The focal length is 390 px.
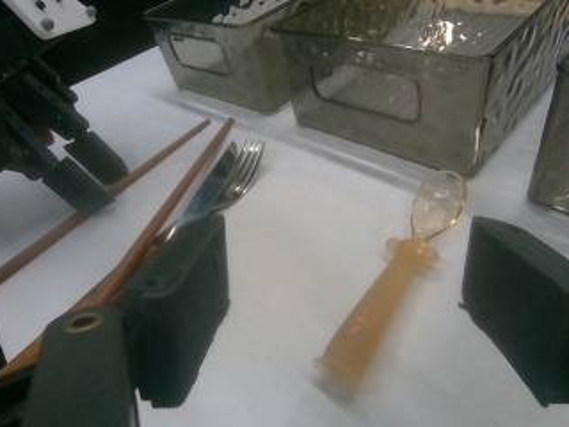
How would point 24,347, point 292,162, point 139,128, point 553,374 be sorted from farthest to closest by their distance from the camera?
point 139,128
point 292,162
point 24,347
point 553,374

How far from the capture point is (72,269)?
0.25 metres

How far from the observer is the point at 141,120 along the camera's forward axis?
387mm

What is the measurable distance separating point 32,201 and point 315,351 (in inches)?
10.58

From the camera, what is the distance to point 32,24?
0.675ft

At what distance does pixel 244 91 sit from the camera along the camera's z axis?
1.109 feet

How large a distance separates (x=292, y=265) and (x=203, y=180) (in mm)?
113

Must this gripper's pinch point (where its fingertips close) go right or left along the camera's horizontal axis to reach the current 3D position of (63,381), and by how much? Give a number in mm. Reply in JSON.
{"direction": "left", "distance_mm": 46}

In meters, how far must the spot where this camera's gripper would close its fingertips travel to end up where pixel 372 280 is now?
0.09

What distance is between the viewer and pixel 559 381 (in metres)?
0.07

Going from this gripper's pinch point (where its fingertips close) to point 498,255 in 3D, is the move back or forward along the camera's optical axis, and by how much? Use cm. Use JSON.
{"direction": "back", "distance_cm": 3.0}

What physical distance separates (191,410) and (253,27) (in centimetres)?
25.2

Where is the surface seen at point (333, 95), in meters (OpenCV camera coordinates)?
(0.034, -0.080, 0.261)

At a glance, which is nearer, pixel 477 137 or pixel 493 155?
pixel 477 137

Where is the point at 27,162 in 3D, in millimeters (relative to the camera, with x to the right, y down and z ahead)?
(-153, -30, 240)

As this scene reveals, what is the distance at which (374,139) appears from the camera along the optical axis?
259 mm

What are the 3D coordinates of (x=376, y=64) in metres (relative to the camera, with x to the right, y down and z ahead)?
(0.053, -0.085, 0.218)

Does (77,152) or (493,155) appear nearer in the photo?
(493,155)

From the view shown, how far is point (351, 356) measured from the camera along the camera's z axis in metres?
0.15

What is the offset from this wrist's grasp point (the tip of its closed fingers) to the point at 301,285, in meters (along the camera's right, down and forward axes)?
(-0.007, 0.029, 0.090)

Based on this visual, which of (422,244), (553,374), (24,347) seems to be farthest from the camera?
(24,347)

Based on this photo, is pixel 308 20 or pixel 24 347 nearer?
pixel 24 347

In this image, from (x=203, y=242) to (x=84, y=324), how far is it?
2.8 cm

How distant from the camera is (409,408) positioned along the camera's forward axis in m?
0.15

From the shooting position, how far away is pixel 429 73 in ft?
0.65

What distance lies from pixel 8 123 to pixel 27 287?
0.326 feet

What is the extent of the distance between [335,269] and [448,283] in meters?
0.06
